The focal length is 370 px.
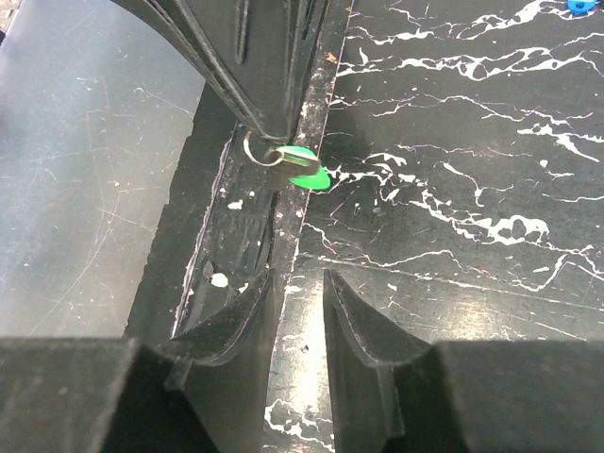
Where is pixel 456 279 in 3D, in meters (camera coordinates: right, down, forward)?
(0.125, 0.040, 0.299)

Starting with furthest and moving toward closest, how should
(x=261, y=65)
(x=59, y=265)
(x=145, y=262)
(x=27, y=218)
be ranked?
(x=27, y=218) → (x=59, y=265) → (x=145, y=262) → (x=261, y=65)

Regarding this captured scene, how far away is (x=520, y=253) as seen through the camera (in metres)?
0.29

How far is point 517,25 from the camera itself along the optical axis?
0.35m

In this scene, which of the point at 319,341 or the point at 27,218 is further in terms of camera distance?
the point at 27,218

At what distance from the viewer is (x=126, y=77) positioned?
465mm

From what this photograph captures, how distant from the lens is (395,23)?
38.4 centimetres

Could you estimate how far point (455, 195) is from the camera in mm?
318

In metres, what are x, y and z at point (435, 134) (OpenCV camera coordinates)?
(0.122, -0.088, 0.338)

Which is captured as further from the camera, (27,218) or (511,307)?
(27,218)

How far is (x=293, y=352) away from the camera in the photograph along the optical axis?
0.32 meters

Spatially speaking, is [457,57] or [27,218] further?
[27,218]

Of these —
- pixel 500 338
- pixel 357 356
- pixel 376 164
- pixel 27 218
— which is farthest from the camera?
pixel 27 218

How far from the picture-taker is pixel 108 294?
38.0 cm

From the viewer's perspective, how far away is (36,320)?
39.5cm

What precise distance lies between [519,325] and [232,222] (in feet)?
0.87

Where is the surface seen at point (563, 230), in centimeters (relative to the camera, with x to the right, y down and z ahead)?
(20.6, 0.0, 28.9)

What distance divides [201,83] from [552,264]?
0.40m

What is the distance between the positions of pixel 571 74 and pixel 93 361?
413 mm

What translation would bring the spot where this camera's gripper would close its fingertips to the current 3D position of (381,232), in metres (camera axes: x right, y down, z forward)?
(0.071, -0.018, 0.177)

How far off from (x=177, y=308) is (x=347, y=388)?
12.18 inches

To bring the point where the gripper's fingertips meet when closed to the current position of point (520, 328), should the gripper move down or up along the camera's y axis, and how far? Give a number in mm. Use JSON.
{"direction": "down", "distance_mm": 55}

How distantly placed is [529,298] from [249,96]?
260 mm

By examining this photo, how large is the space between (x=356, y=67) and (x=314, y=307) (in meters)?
0.25

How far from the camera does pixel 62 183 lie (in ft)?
1.45

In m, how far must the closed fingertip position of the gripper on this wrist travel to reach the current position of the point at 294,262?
0.19

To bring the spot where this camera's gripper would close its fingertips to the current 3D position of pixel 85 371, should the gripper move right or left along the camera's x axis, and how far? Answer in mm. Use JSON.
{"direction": "left", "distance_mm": 17}
